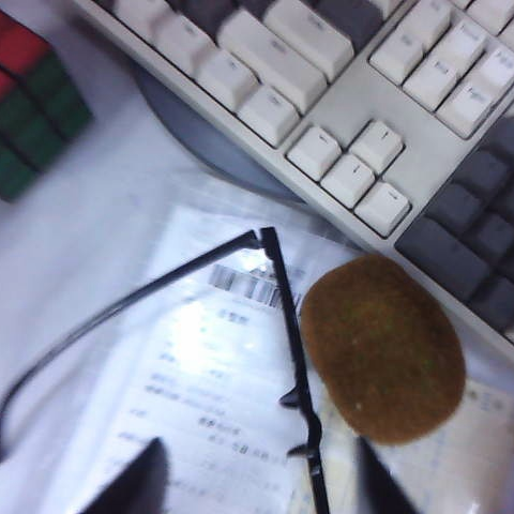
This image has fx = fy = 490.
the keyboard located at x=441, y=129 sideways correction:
right: 6.5 centimetres
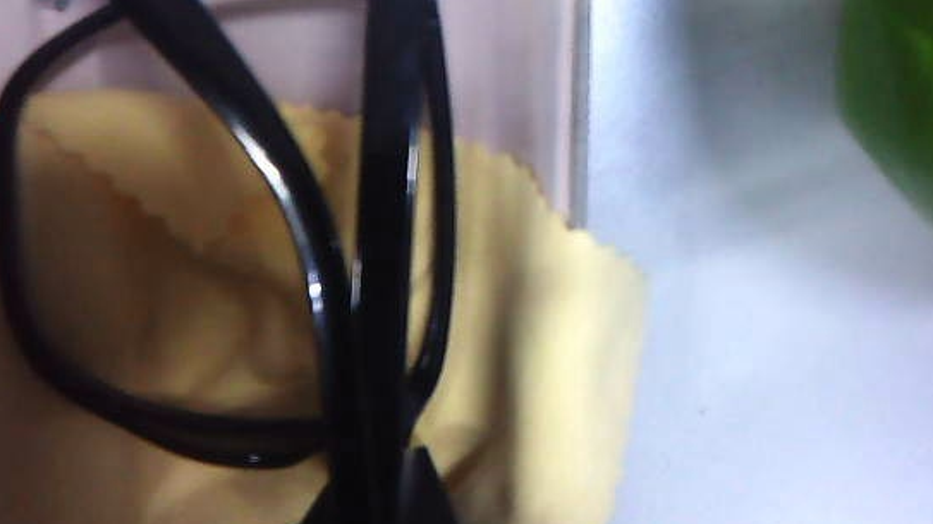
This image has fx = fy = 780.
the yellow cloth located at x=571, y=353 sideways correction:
right: 2.4 centimetres
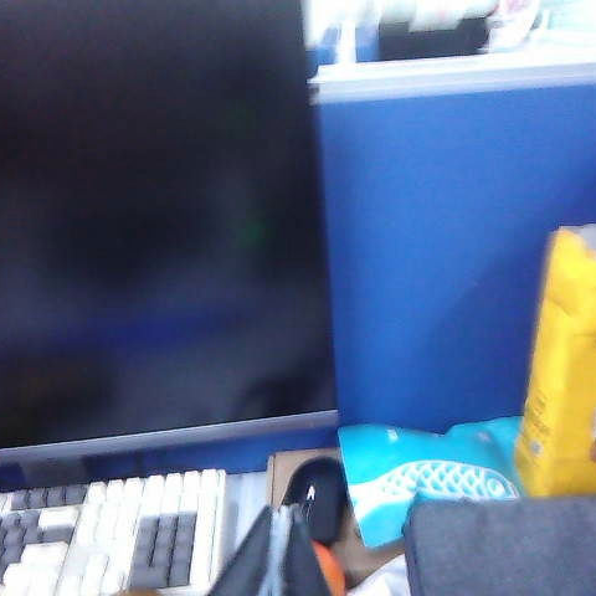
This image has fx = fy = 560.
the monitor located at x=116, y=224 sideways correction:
left: 15.4 centimetres
